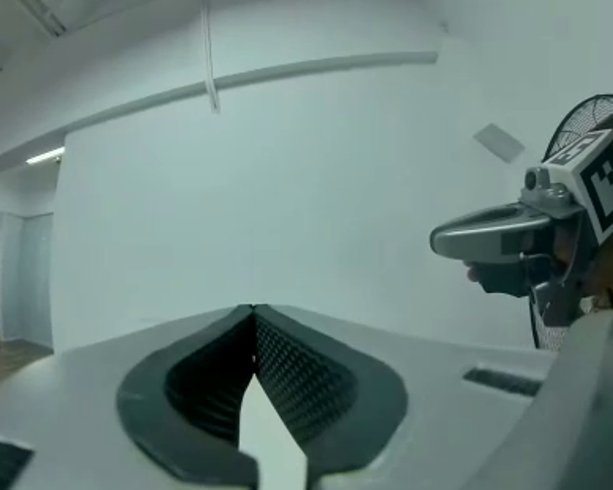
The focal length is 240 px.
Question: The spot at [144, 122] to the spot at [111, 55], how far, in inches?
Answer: Looks like 29.9 inches.

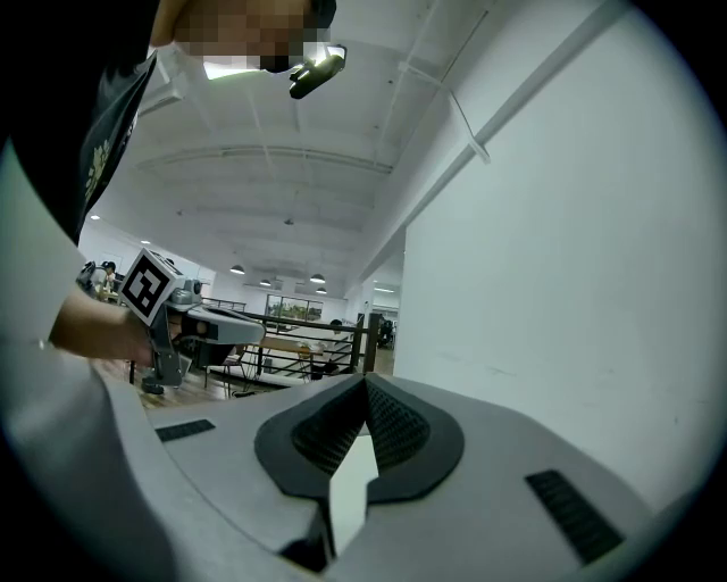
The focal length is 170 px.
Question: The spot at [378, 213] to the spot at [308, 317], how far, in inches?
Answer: Looks like 160.1 inches.

